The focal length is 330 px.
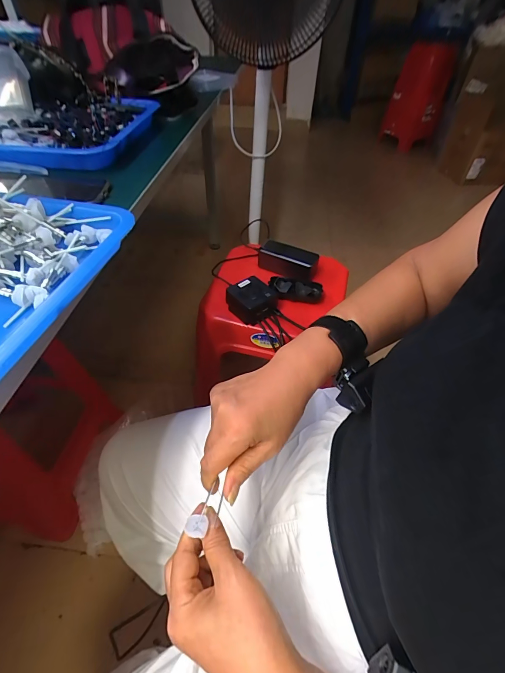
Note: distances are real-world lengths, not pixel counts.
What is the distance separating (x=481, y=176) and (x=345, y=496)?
2.656 meters

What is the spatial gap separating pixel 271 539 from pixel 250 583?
11.1 centimetres

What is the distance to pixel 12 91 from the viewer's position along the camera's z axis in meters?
0.437

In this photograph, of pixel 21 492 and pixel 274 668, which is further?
pixel 21 492

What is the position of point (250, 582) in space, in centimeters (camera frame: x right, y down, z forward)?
(-0.2, 17.8, 23.9)

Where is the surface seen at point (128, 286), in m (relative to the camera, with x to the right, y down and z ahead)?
(-0.500, -0.203, 1.337)

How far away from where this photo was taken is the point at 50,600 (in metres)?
0.719

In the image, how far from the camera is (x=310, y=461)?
365mm

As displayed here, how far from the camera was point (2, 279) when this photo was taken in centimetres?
29.7

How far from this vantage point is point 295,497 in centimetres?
34.0

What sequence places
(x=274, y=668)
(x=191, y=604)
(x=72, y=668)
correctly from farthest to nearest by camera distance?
1. (x=72, y=668)
2. (x=191, y=604)
3. (x=274, y=668)

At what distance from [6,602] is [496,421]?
3.252 ft

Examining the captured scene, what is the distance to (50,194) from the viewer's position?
52.6cm

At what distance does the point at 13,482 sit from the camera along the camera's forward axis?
0.671 metres

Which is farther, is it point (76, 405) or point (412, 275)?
point (76, 405)

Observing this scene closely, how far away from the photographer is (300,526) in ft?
1.045

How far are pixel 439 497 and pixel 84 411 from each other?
843 mm

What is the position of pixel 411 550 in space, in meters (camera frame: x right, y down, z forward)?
(0.092, 0.124, 0.191)

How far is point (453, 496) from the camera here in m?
0.193

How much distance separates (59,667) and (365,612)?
0.758 meters

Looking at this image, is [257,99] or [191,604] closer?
[191,604]

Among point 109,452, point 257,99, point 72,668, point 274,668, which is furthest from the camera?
point 257,99

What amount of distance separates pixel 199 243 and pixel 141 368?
829 millimetres
